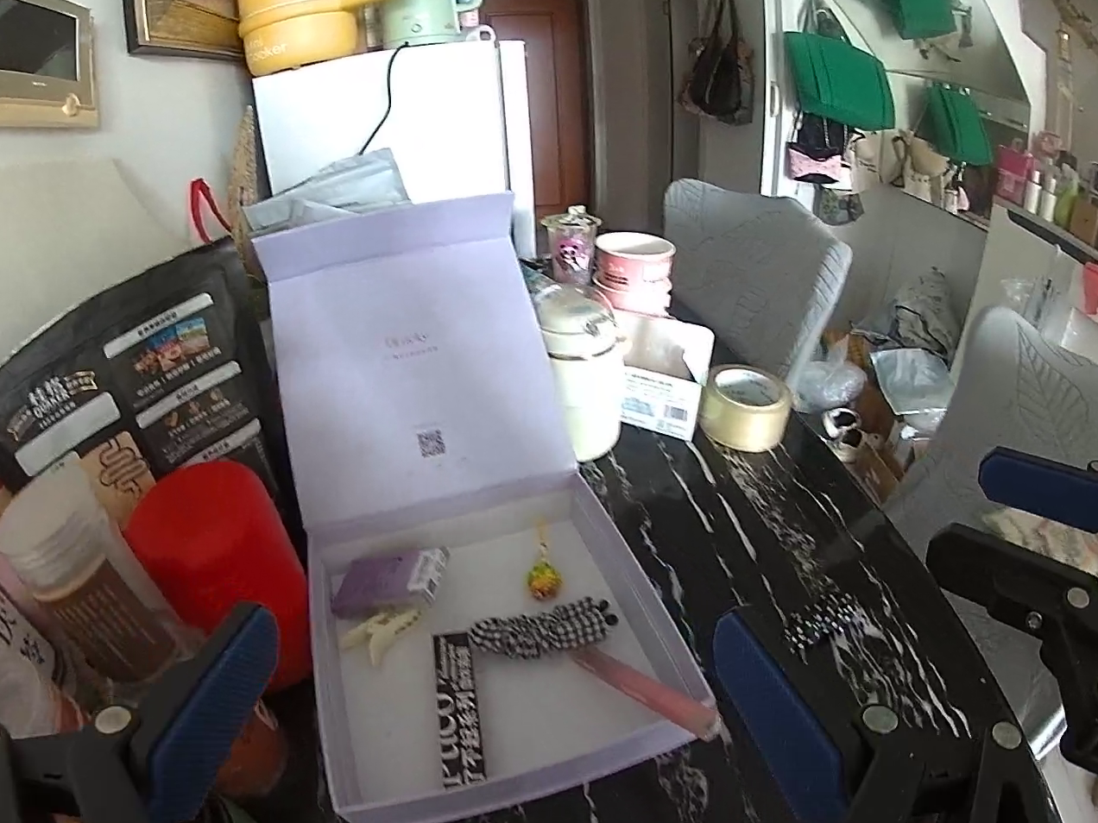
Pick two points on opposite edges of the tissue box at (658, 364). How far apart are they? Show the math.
Physical size ≈ 11.9 cm
Opposite edges: (646, 428), (667, 318)
Size in the image = √((667 - 646)² + (428 - 318)²) = 112 px
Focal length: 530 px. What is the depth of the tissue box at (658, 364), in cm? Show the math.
Distance = focal length × physical size / size in the image = 530 × 11.9 / 112 = 56.3 cm
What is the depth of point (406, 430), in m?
0.411
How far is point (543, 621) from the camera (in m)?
0.355
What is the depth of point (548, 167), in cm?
354.3
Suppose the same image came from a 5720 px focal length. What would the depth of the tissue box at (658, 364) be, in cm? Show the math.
Distance = focal length × physical size / size in the image = 5720 × 11.9 / 112 = 607.8 cm
